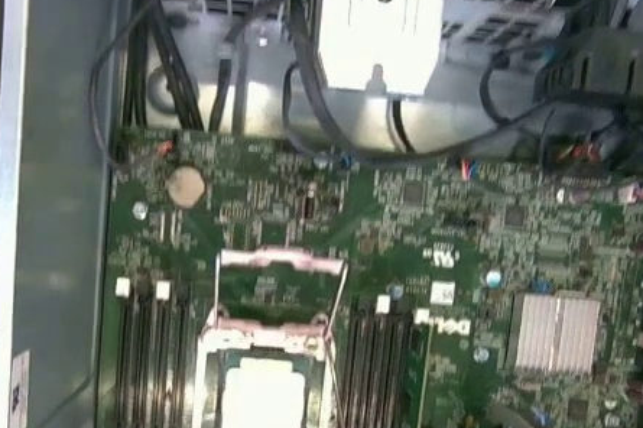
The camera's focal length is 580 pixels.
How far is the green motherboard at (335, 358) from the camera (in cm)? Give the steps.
True span ≈ 30.4 cm
Edge pixels: (101, 345), (629, 376)
Apparent span = √((629 − 101)² + (376 − 345)²) = 529 px
Distance from the camera = focal length × true span ÷ apparent span = 580 × 30.4 ÷ 529 = 33.3 cm
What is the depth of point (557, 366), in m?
0.319
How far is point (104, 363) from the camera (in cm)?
31.7
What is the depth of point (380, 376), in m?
0.322
